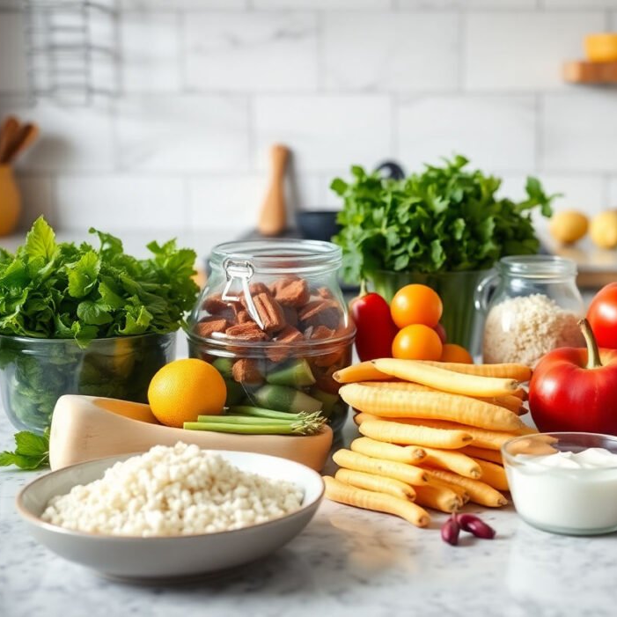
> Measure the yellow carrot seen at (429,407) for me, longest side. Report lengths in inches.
5.1 inches
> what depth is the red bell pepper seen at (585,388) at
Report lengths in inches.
46.3 inches
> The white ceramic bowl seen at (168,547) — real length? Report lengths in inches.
6.7 inches
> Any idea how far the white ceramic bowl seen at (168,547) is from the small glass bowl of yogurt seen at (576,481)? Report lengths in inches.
10.4 inches
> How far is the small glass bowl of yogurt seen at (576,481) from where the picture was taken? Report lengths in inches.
41.0 inches
